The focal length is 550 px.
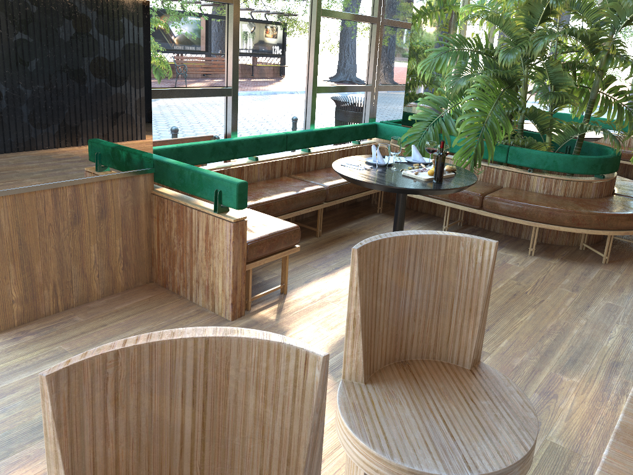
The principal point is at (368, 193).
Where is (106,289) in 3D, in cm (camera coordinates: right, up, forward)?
(-163, -60, 341)

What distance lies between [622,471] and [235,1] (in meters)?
4.11

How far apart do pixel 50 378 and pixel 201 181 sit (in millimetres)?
2472

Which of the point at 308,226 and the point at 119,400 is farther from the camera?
the point at 308,226

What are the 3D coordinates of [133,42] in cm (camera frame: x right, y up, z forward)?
(-138, 88, 321)

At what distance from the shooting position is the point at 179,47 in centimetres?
396

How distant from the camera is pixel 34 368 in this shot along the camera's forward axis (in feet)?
8.74

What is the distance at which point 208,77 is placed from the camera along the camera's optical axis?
423 centimetres

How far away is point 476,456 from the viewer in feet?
4.33

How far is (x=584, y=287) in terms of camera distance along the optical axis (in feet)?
13.7

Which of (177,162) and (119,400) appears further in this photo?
(177,162)

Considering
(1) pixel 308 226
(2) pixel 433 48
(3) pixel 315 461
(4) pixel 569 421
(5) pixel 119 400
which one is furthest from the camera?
(2) pixel 433 48

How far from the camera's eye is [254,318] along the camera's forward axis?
3.31 meters

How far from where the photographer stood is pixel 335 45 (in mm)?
5365

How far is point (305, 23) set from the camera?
16.3 ft

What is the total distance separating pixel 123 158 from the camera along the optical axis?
3.32 m

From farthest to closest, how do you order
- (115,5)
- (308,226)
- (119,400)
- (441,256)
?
(308,226), (115,5), (441,256), (119,400)

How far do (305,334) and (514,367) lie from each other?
1186 millimetres

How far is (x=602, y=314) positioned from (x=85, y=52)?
3.60 m

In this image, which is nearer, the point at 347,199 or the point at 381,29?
the point at 347,199

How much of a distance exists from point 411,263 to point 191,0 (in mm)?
3152

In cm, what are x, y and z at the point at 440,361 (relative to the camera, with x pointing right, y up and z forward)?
(22, -52, 171)

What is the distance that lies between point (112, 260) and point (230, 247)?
846 millimetres
